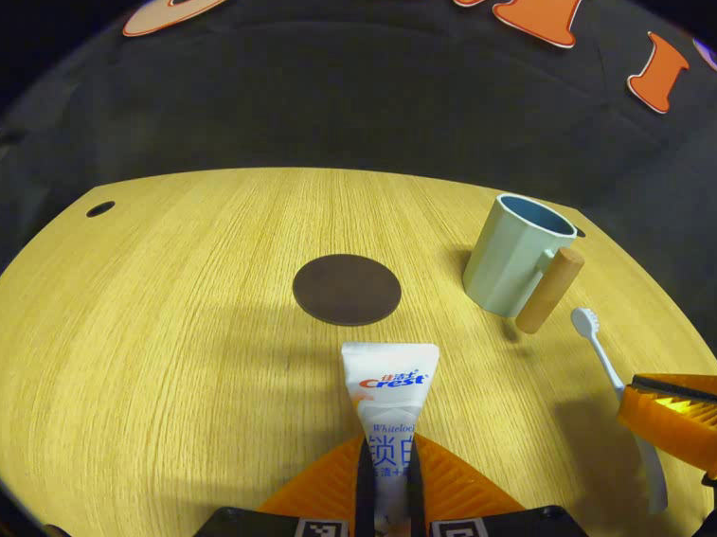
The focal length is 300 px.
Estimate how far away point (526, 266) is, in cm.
23.6
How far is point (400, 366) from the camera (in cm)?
12.9
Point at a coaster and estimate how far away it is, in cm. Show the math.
Position in the image: (347, 289)
Edges: (293, 290), (402, 290)
Apparent span = 402 - 293 = 109 px
True span: about 10.0 cm
Depth = focal length * true span / apparent span = 300 * 10.0 / 109 = 27.5 cm
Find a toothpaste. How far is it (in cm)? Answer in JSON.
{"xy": [388, 392], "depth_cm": 12.4}
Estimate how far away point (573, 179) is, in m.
0.56
